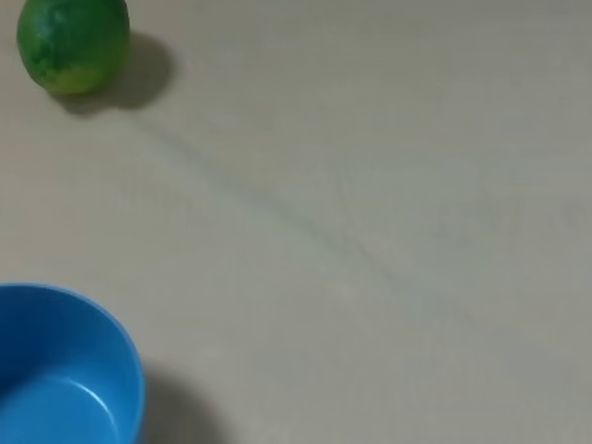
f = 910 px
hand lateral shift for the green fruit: left 124 millimetres
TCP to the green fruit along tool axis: 410 millimetres
